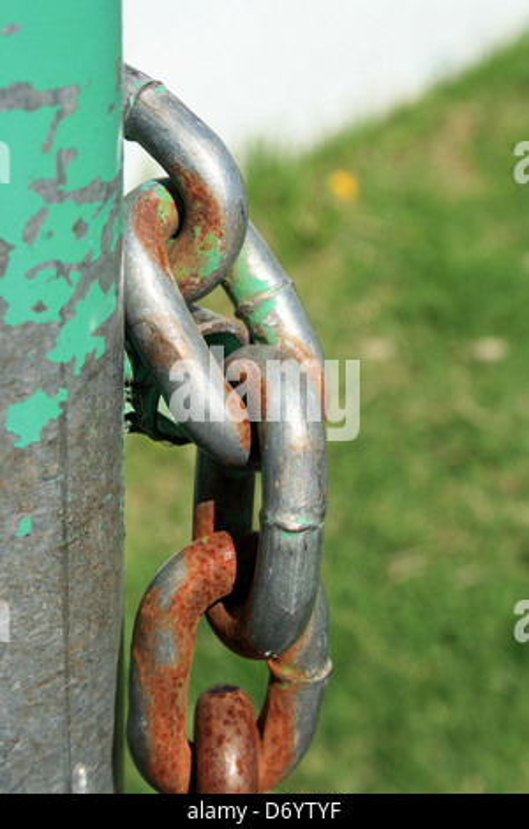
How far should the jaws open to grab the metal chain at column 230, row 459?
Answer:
approx. 4.3 centimeters
